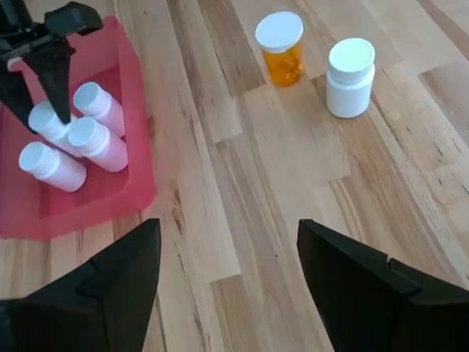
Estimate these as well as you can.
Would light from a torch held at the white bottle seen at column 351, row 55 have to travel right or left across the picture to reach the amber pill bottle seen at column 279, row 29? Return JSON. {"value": "left"}
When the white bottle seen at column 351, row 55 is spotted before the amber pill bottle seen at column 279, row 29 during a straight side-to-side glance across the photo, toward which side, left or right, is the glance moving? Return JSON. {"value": "left"}
